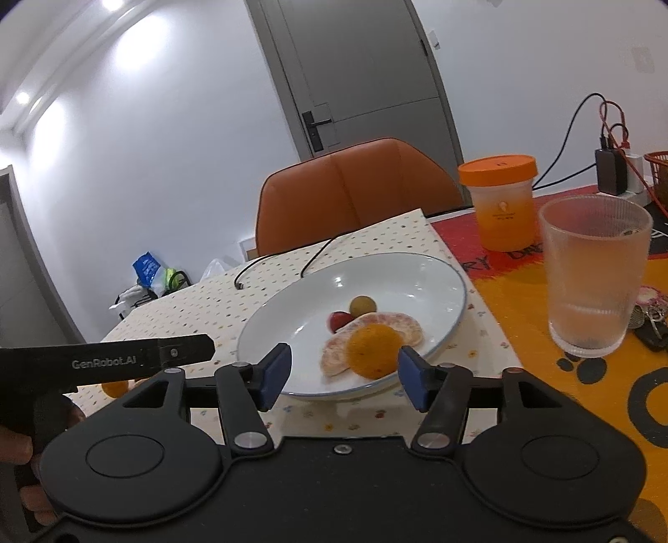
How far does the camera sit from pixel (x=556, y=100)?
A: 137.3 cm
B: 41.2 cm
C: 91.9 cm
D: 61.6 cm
D
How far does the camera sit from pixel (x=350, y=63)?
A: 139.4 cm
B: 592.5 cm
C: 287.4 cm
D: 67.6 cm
A
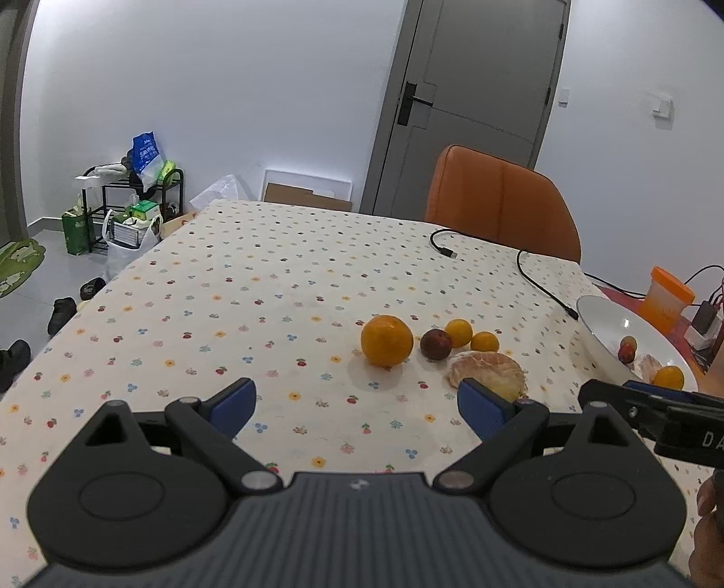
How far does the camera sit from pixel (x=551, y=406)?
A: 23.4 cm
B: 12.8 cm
A
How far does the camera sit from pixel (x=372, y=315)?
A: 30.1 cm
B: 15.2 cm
A
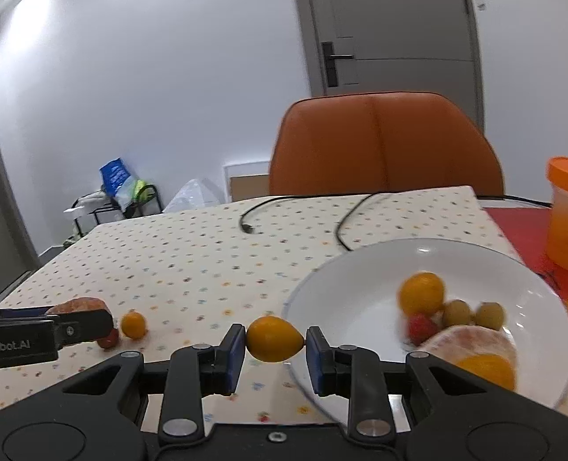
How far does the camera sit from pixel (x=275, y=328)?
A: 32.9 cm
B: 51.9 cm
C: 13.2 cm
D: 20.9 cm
C
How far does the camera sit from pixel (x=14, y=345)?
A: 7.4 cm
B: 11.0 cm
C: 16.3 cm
B
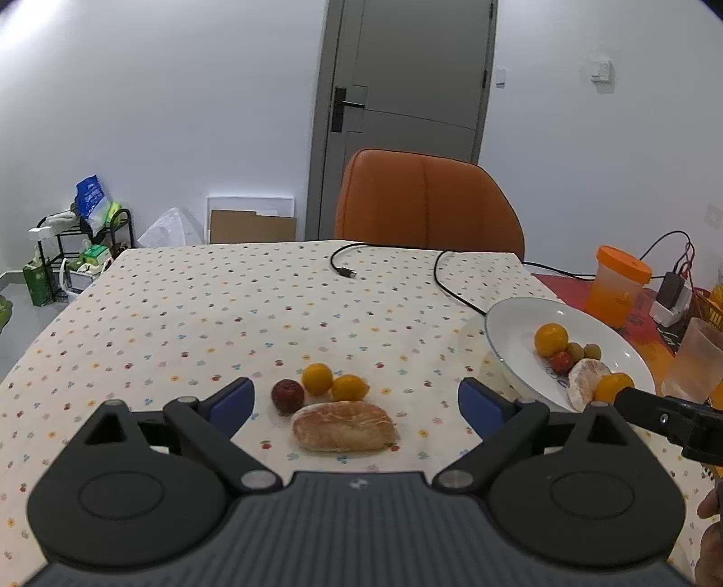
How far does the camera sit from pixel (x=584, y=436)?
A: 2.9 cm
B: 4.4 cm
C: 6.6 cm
C
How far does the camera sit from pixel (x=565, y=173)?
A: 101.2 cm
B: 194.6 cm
A
